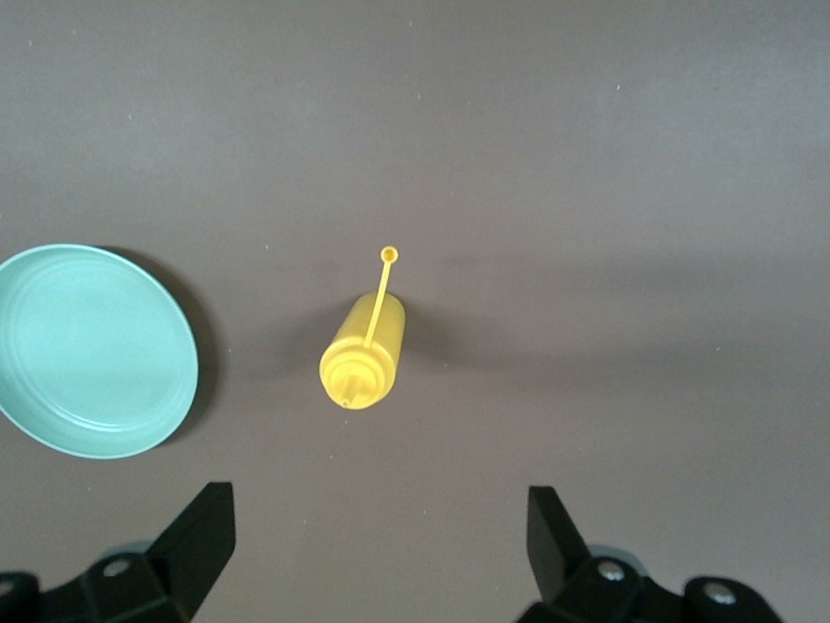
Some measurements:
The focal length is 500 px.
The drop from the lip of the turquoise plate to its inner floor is 0.8 inches.
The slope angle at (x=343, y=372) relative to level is 17 degrees.
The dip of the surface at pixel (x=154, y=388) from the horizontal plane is 2 degrees.
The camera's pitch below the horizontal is 76 degrees.
